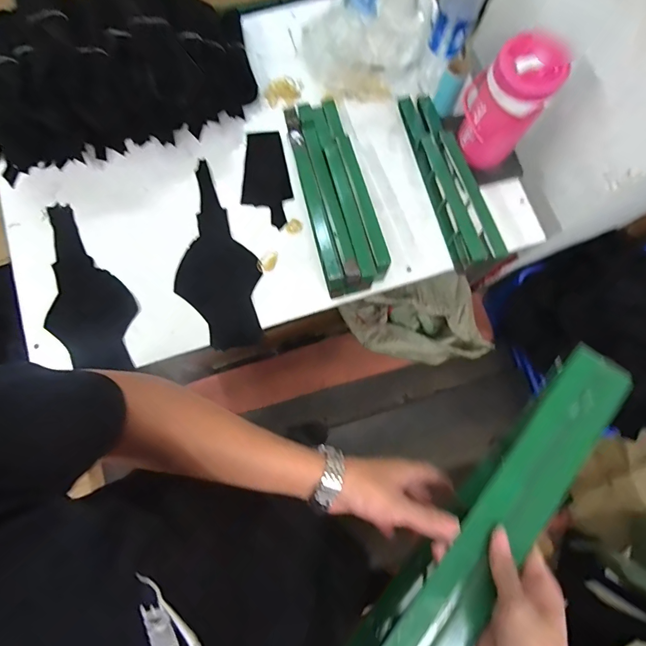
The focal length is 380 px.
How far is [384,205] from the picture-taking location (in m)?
0.959

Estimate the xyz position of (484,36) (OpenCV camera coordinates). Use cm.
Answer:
(43.8, -77.7, 103.2)

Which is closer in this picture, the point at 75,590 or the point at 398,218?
the point at 75,590

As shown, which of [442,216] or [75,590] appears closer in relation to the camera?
[75,590]

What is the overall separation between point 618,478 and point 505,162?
133.9 cm

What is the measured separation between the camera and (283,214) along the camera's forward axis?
3.053 ft

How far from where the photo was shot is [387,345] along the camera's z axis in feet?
3.676

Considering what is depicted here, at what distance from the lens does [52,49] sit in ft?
2.392

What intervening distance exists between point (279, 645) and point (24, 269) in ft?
3.105

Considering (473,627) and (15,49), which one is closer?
(473,627)

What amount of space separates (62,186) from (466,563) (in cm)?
110.7

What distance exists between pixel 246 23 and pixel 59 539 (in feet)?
4.047

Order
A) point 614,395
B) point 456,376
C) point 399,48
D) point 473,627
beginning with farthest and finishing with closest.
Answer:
point 456,376, point 399,48, point 614,395, point 473,627

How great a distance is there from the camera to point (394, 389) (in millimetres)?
1467

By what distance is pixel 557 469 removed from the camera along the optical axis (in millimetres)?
402

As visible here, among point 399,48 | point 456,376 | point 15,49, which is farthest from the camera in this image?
point 456,376

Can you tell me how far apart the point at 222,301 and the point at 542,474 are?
699mm

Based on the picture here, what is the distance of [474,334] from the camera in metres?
1.120

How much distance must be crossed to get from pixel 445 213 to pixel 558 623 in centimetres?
76.0

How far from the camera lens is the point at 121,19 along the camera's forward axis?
0.762 metres

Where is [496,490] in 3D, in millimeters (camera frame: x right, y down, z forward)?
(180, 174, 395)

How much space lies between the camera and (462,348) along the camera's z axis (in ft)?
3.631

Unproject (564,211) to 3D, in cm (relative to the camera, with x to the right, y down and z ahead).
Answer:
(63.7, -29.3, 100.2)
